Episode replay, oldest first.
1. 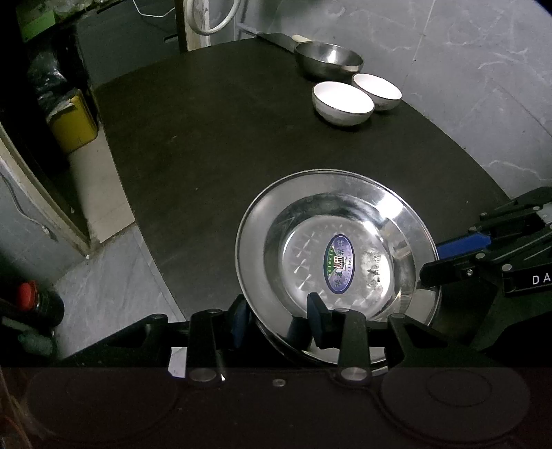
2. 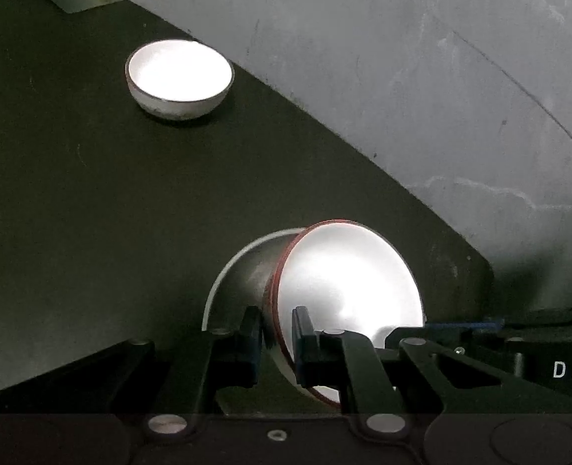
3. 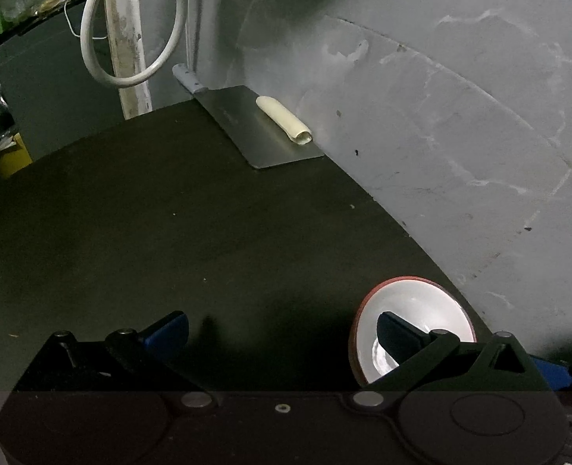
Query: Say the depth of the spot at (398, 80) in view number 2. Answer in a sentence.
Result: Relative to the camera, the spot at (398, 80) in view number 2 sits at a depth of 10.5 in.
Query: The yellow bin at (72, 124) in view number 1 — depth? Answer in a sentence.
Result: Looking through the camera, the yellow bin at (72, 124) in view number 1 is about 41.2 in away.
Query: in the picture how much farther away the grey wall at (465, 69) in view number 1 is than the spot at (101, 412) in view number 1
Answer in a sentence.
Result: Measured from the camera, the grey wall at (465, 69) in view number 1 sits behind the spot at (101, 412) in view number 1 by 9.1 in.
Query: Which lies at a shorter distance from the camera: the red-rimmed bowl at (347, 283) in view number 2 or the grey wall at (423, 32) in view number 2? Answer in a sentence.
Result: Between the red-rimmed bowl at (347, 283) in view number 2 and the grey wall at (423, 32) in view number 2, the one that comes first in depth is the red-rimmed bowl.
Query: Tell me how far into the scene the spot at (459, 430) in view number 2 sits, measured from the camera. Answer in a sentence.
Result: Measured from the camera, the spot at (459, 430) in view number 2 is 2.1 in away.
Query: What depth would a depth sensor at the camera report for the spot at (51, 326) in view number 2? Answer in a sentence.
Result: The spot at (51, 326) in view number 2 has a depth from the camera of 6.8 in.
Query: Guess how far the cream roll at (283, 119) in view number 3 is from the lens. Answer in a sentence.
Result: The camera sees the cream roll at (283, 119) in view number 3 at a depth of 11.6 in.
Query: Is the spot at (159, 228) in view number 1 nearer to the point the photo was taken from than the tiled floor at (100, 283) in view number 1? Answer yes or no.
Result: yes
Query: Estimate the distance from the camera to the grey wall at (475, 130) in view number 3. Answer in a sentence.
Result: The depth of the grey wall at (475, 130) in view number 3 is 6.0 in.
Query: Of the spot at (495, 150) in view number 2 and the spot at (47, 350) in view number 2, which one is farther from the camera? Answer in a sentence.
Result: Between the spot at (47, 350) in view number 2 and the spot at (495, 150) in view number 2, the object deeper in the scene is the spot at (495, 150) in view number 2.
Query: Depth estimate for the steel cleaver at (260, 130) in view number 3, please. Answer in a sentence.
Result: Relative to the camera, the steel cleaver at (260, 130) in view number 3 sits at a depth of 11.8 in.
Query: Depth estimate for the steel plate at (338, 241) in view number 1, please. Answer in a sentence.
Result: The distance from the camera to the steel plate at (338, 241) in view number 1 is 7.8 in.
